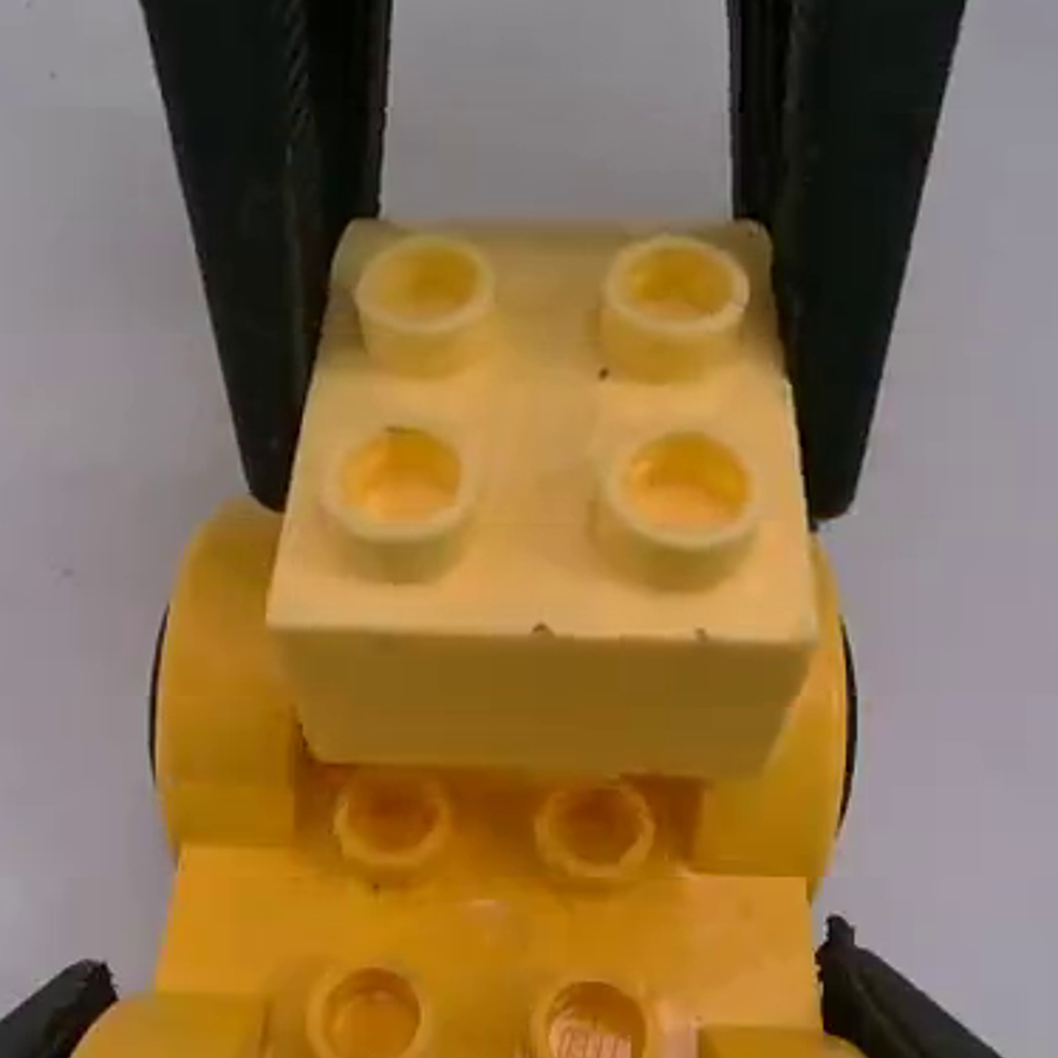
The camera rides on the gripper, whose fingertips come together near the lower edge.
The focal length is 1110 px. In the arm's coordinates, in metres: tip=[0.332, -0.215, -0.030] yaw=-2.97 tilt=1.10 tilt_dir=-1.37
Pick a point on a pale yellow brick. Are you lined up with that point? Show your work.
Pale yellow brick: pixel (538, 394)
Going straight down, the gripper lands at: (468, 1016)
Error right in the image ~ 0.008 m
Error up in the image ~ 0.027 m
Image right, in the arm's axes = (cos(yaw), sin(yaw)) = (cos(-2.97), sin(-2.97)) = (-0.985, -0.171)
Image up, in the arm's axes = (-sin(yaw), cos(yaw)) = (0.171, -0.985)
Move = error right * image right + error up * image up = 0.008 * (-0.985, -0.171) + 0.027 * (0.171, -0.985) = (-0.003, -0.028) m
Goal = tip + move = (0.332, -0.215) + (-0.003, -0.028) = (0.329, -0.243) m
Length of the move = sqrt((-0.003)**2 + (-0.028)**2) = 0.028 m
Lined up (within 0.02 m)? 0.028 >= 0.02, so no
